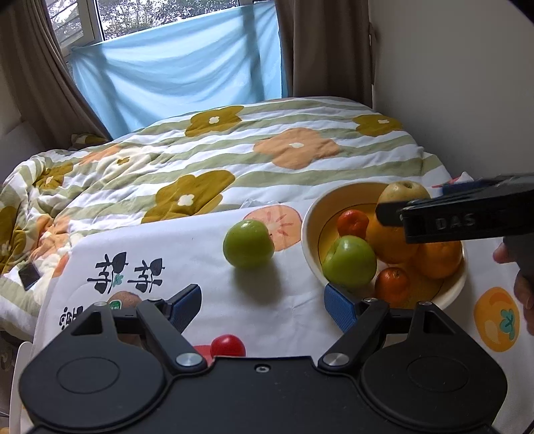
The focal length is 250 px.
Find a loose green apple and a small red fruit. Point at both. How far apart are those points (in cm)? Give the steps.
Loose green apple: at (248, 243), depth ≈ 25.7 cm
Small red fruit: at (228, 346), depth ≈ 19.9 cm
Offset across the image ≈ 8.8 cm
Depth offset = 25.7 - 19.9 = 5.8 cm
Distance = √(offset across the image² + depth offset²) = √(8.8² + 5.8²) = 10.5 cm
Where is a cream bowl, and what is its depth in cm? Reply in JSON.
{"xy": [310, 230], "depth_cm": 27.6}
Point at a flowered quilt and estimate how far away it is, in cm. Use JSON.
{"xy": [267, 150], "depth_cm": 81.7}
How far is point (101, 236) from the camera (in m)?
0.35
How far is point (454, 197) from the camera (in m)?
0.12
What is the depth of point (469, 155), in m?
0.66
